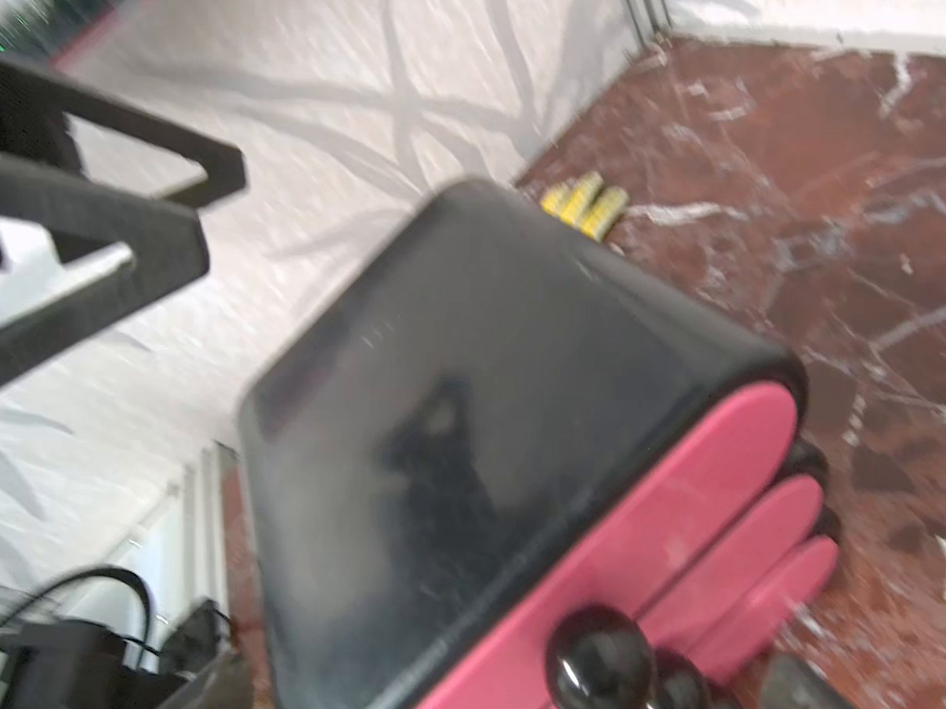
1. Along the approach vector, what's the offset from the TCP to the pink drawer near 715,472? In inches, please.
Approx. 2.3 inches.
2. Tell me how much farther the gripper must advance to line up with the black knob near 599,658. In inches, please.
Approx. 1.1 inches.
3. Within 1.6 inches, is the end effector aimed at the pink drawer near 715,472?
No.
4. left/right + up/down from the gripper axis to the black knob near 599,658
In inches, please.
1.0 inches to the right, then 1.3 inches down.
